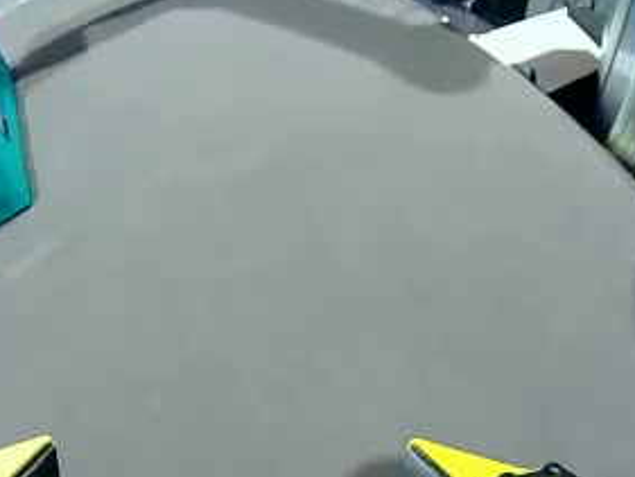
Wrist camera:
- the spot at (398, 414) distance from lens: 0.349 m
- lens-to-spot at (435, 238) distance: 0.434 m
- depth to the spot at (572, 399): 0.344 m
